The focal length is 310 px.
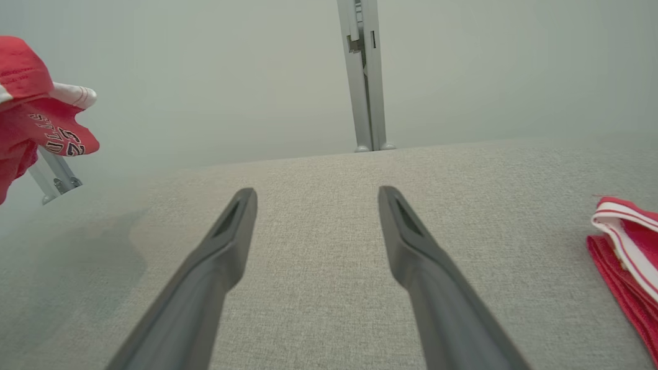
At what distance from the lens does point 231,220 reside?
9.3cm

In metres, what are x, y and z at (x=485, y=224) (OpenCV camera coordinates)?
(0.144, 0.036, 0.295)

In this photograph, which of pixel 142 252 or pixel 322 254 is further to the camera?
pixel 142 252

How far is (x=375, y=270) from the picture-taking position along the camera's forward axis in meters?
0.268

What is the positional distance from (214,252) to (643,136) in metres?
0.543

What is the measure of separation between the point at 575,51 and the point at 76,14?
1.121 m

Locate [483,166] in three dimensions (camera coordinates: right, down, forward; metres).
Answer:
(0.188, -0.023, 0.385)

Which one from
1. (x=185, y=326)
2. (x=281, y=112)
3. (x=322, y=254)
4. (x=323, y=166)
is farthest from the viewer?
(x=281, y=112)

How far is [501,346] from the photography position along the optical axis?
6.2 cm

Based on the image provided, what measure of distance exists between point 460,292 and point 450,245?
22.2 centimetres

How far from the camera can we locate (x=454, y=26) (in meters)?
0.607

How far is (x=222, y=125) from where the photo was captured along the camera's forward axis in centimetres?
80.3

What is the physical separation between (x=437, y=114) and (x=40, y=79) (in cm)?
68.8

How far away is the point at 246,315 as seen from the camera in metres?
0.250

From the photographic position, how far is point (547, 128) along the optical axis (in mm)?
689

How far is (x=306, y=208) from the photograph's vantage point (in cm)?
35.5

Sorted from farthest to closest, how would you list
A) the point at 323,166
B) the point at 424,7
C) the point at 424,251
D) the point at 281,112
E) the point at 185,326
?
the point at 281,112 → the point at 424,7 → the point at 323,166 → the point at 424,251 → the point at 185,326

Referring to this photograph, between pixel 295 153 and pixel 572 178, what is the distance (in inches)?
23.51

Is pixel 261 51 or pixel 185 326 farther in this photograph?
pixel 261 51

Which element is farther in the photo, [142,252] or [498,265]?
[142,252]

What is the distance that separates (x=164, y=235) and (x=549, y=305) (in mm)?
377

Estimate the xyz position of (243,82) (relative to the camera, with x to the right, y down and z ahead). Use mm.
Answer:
(-209, -251, 730)

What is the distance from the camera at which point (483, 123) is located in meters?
0.705
